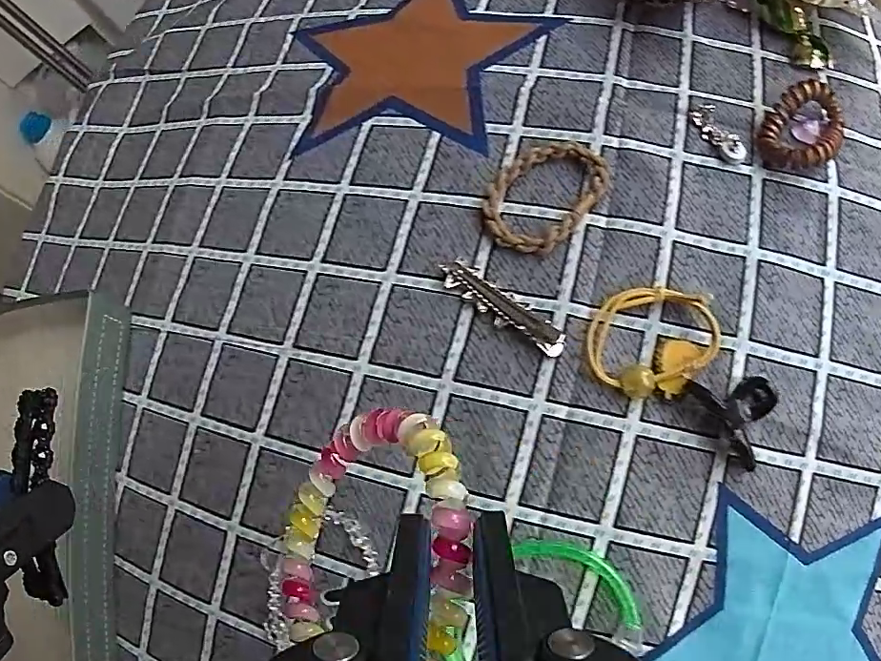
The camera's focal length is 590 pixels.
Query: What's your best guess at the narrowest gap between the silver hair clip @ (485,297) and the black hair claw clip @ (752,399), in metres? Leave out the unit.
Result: 0.053
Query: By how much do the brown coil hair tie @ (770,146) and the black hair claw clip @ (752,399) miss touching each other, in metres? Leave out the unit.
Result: 0.108
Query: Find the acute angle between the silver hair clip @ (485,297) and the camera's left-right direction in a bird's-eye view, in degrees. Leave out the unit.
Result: 40
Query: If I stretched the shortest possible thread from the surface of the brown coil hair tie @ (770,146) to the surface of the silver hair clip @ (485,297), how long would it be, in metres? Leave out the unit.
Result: 0.133
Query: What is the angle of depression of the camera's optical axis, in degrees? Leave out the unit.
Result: 68
